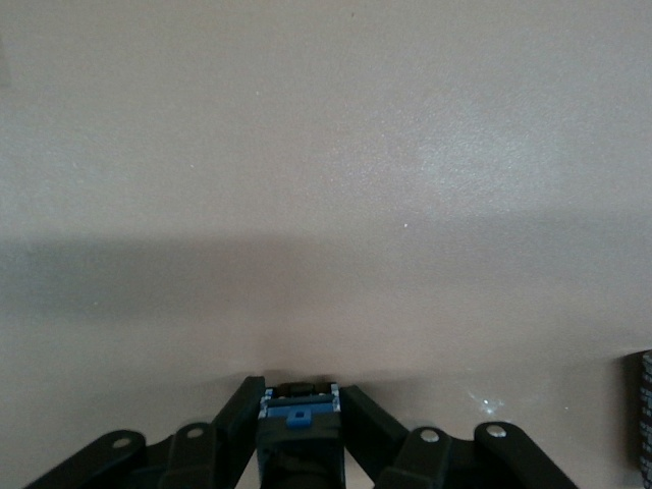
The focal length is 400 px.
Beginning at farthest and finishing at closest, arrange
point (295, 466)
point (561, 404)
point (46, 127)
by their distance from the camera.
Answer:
point (561, 404), point (46, 127), point (295, 466)

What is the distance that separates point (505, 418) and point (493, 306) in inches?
2.00

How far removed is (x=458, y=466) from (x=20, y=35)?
0.199 meters

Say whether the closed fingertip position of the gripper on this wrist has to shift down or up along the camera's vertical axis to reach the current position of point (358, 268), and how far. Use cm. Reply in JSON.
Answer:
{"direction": "up", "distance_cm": 5.4}

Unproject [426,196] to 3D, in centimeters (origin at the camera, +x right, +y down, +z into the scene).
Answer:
(3.9, -2.1, 15.9)

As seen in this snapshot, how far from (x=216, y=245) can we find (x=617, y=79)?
0.583ft

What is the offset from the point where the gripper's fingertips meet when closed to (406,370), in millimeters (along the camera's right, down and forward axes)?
(43, -11, 1)

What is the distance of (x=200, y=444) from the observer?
0.357ft

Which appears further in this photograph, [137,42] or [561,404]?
[561,404]

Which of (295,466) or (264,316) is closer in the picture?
(295,466)

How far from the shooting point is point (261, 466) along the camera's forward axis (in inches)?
4.54

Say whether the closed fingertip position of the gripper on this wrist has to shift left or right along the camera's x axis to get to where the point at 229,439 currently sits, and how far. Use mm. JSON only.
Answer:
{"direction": "left", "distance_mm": 19}

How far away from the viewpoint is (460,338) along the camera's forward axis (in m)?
0.166

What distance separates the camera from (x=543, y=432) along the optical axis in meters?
0.174

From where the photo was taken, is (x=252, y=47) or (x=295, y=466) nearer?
(x=295, y=466)

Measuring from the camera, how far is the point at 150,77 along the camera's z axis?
146 mm

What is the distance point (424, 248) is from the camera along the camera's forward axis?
0.161 meters

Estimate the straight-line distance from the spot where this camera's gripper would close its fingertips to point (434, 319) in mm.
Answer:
63

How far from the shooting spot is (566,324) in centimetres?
17.0

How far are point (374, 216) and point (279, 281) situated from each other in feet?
0.150

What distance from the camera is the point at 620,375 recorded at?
175 mm

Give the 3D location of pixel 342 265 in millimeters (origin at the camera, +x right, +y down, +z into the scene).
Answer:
(5, 7, 159)

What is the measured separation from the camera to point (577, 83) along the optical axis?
0.161 metres

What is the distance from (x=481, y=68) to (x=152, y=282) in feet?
0.509

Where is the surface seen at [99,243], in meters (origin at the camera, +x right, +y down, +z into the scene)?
(-0.088, -0.002, 0.150)

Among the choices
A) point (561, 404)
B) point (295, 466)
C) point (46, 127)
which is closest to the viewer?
point (295, 466)

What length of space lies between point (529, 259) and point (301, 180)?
10.1 centimetres
